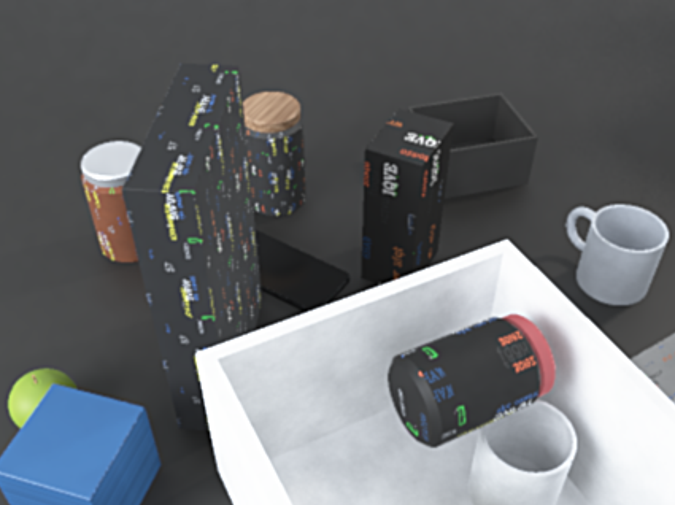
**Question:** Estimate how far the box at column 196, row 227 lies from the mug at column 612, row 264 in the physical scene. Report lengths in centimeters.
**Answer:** 49.2 centimetres

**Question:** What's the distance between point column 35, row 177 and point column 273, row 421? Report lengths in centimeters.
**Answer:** 57.6 centimetres

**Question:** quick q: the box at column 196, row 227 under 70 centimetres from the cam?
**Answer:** Yes

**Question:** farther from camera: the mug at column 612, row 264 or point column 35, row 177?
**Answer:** Point column 35, row 177

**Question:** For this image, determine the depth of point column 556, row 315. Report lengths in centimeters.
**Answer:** 64.9 centimetres

